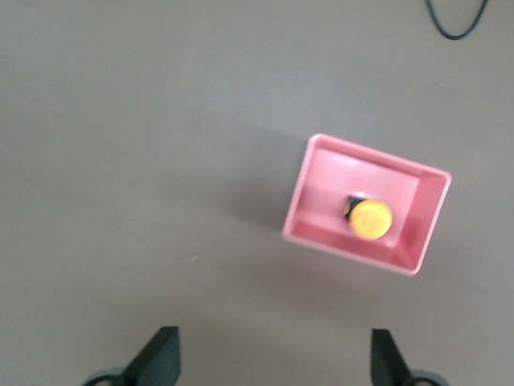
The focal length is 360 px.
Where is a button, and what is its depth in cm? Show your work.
Position in the image: (370, 219)
Edges: (349, 220), (391, 220)
Span in pixels = 391 − 349 = 42 px
Actual span ≈ 4.1 cm
Distance = focal length × actual span ÷ span in pixels = 360 × 4.1 ÷ 42 = 35.1 cm
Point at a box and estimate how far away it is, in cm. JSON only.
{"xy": [314, 203], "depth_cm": 43.5}
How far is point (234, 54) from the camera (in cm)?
41.1
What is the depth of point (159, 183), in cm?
43.4
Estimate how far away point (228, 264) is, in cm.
44.7
